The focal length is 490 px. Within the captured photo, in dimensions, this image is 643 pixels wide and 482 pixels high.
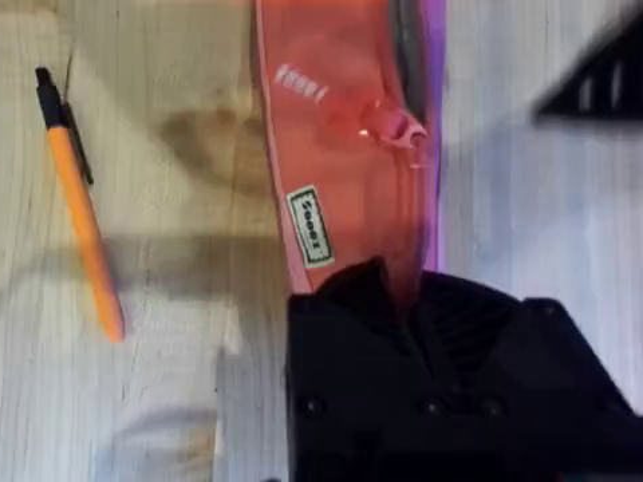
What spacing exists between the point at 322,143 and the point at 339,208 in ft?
0.089

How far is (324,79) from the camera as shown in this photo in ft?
0.646

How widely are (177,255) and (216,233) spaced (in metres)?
0.023

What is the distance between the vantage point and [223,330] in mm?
251

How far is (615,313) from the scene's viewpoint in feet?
0.968

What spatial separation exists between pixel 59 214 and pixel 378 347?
0.611 ft

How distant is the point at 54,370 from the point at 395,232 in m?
0.181

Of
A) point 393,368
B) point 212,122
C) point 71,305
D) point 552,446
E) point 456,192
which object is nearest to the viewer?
point 552,446

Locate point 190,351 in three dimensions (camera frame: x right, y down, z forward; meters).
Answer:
(-0.067, 0.057, 0.246)

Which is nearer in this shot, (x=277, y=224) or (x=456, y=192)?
(x=277, y=224)

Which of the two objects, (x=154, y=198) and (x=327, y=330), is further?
(x=154, y=198)

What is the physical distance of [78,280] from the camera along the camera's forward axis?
0.239 m

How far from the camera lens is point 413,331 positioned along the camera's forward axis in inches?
6.09

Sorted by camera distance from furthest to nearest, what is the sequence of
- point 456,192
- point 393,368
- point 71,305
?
point 456,192
point 71,305
point 393,368

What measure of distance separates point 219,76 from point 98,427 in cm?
19.4

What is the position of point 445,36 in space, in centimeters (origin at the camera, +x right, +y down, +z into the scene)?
(7.2, -11.9, 29.5)

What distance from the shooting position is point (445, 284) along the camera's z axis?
0.584 ft

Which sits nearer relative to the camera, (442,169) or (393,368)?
(393,368)

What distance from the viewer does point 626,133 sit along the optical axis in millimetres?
311

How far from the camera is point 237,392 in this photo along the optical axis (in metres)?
0.248

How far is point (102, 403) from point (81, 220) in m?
0.093

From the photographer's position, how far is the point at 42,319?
234 mm

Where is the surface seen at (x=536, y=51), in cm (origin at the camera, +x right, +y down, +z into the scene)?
(12.8, -11.3, 30.6)
